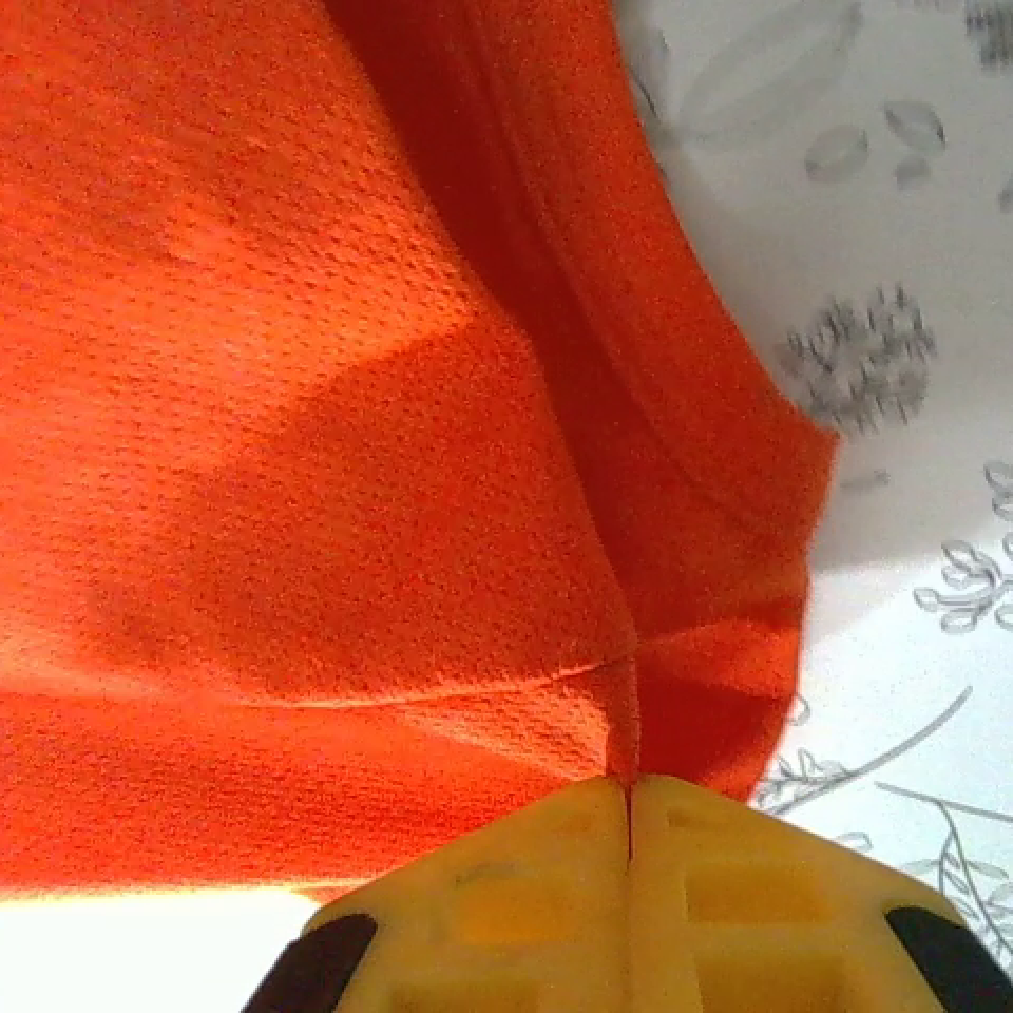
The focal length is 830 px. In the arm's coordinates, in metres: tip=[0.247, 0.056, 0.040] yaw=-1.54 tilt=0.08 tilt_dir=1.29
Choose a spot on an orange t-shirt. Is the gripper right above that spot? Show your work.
Orange t-shirt: pixel (380, 486)
Going straight down, the gripper lands at: (634, 752)
Gap right in the picture ≈ -0.031 m
Gap up in the picture ≈ 0.033 m
Picture right, in the arm's axes = (cos(yaw), sin(yaw)) = (cos(-1.54), sin(-1.54)) = (0.031, -1.000)
Picture up, in the arm's axes = (-sin(yaw), cos(yaw)) = (1.000, 0.031)
Move = gap right · picture right + gap up · picture up = -0.031 · (0.031, -1.000) + 0.033 · (1.000, 0.031) = (0.032, 0.032) m
New position = tip + move = (0.247, 0.056) + (0.032, 0.032) = (0.279, 0.088) m
Distance to move = √(0.032² + 0.032²) = 0.045 m
Lined up (within 0.02 m)? 0.045 ≥ 0.02, so no
